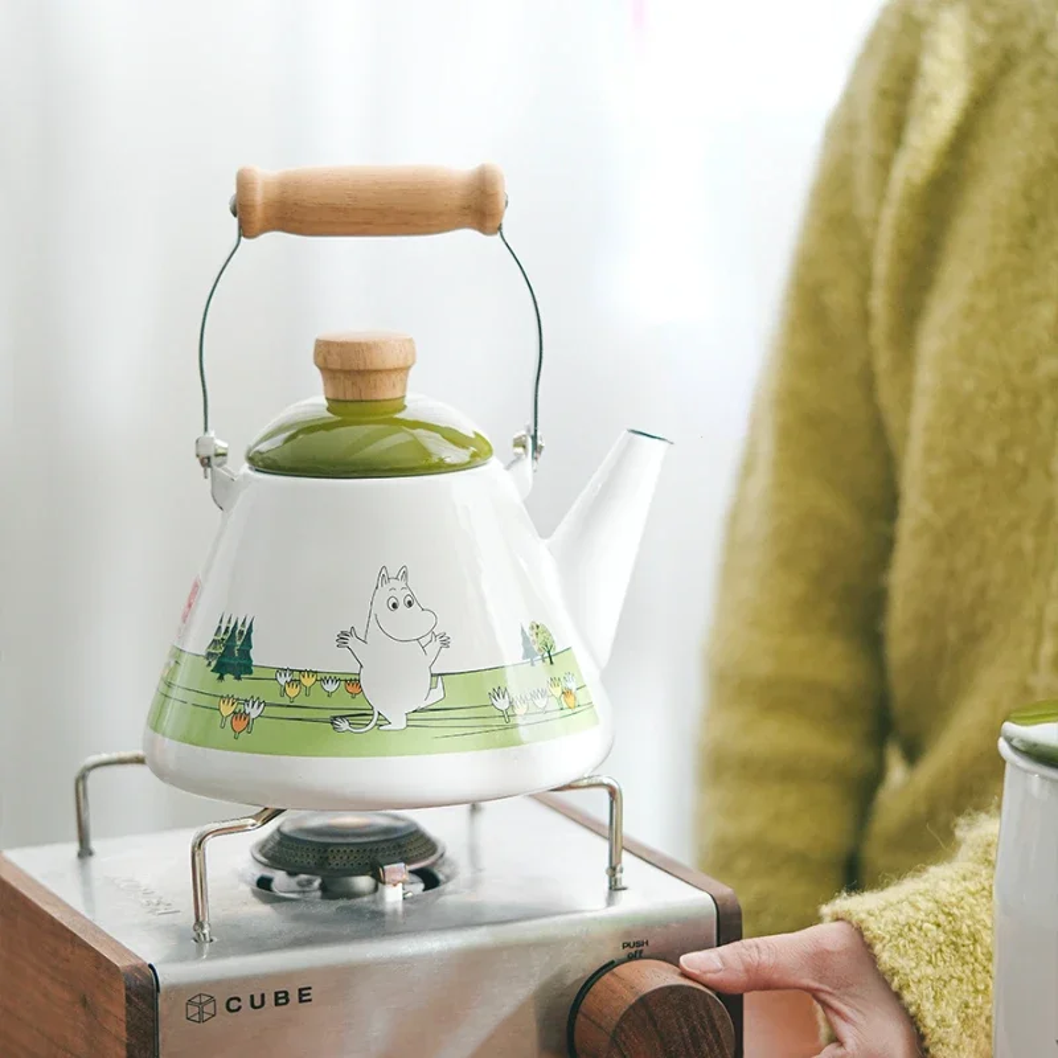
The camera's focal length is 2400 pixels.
The distance from the camera to the spot at pixel [959, 110] is 121.2 cm.
The real-world distance between the green kettle lid @ [368, 419] and the wooden bail handle @ [369, 200] is approximately 8.7 cm.
The estimated distance from the metal wire handle @ [536, 380] to the enamel kettle @ [393, 568] is 13.0 cm.
Seen from the camera, the green kettle lid @ [368, 419] lies at a depth of 93.3 cm.
The camera is separated from the metal wire handle @ [536, 380] by 99.5 cm.
From the look of it, the enamel kettle @ [393, 568] is 90.5 cm from the camera.
The camera sees the spot at pixel [827, 99] at a depth of 131.3 cm.
